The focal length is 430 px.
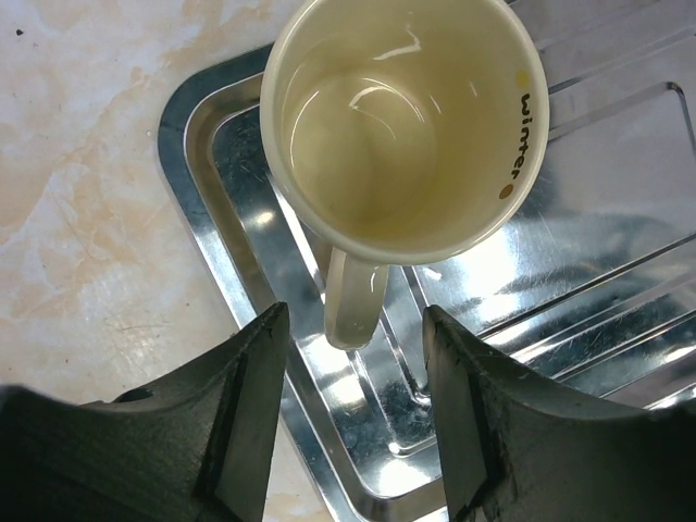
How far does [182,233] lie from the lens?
7.89 inches

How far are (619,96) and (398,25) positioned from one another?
157 millimetres

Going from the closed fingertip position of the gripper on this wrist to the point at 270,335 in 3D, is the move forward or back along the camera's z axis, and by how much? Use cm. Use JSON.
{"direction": "back", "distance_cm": 3.2}

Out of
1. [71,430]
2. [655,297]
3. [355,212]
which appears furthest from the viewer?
[655,297]

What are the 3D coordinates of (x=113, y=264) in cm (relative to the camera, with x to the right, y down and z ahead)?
(-11.2, 0.1, 19.8)

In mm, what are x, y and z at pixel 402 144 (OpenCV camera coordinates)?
(21, -50, 181)

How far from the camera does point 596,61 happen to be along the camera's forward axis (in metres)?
0.218

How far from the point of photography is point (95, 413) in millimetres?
43

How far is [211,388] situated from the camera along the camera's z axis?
3.09 inches

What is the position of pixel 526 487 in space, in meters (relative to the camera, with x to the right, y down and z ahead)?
(0.026, 0.034, 0.062)

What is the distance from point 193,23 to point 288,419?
0.629 ft

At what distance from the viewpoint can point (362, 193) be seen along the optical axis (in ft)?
0.614

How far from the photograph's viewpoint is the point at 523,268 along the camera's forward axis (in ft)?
0.744

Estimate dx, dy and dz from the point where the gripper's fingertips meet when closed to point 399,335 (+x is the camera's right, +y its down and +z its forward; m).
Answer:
(0.023, 0.019, 0.072)

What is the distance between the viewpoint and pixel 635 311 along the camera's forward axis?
0.239 m

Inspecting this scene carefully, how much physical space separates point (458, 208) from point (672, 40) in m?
0.183

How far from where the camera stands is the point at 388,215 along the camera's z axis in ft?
0.613

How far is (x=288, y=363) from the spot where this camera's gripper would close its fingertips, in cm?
7.5

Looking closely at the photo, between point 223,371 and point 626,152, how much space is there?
238mm

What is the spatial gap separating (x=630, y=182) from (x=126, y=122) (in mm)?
258

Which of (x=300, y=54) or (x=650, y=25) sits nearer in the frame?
(x=300, y=54)

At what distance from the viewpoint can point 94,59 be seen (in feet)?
0.606

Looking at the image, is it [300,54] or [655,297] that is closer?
[300,54]

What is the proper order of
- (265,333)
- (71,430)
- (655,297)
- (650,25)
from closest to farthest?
(71,430), (265,333), (650,25), (655,297)

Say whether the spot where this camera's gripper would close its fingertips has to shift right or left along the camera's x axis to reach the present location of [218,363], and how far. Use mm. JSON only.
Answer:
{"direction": "left", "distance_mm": 31}

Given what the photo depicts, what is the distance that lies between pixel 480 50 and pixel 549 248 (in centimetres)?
13.4

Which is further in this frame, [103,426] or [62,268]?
[62,268]
